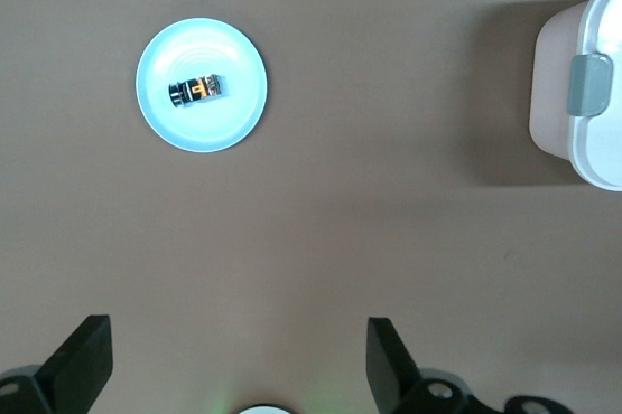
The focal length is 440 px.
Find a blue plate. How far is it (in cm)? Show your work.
Pixel: (194, 48)
Opposite edges: (201, 18), (201, 151)
Size in pixels = 151 - 18 = 133 px
Actual size ≈ 18.6 cm
Distance = focal length * actual size / size in pixels = 440 * 18.6 / 133 = 61.5 cm
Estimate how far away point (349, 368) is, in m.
0.715
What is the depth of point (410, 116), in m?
0.625
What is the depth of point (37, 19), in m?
0.618
